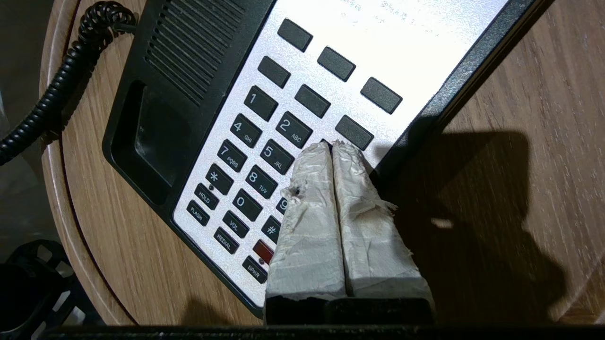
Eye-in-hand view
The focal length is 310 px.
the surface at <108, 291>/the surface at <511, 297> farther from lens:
The surface at <108, 291>.
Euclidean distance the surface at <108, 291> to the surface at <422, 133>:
27.0 centimeters.
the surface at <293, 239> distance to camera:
8.1 centimeters.
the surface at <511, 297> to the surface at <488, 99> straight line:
9.6 centimeters.
